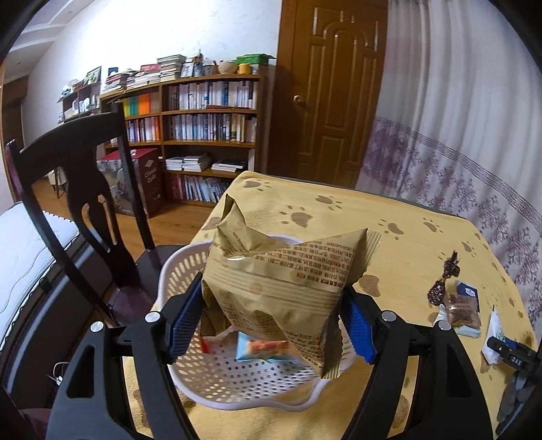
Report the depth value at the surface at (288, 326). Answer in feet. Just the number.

0.3

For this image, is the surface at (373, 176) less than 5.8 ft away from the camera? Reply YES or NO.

YES

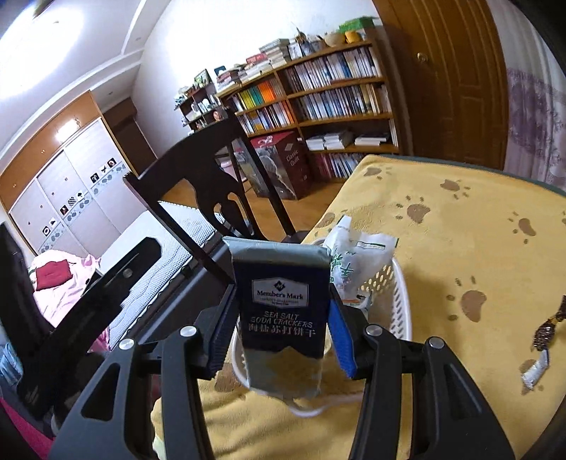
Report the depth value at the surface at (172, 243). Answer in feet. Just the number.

4.3

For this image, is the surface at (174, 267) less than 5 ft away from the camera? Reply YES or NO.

YES

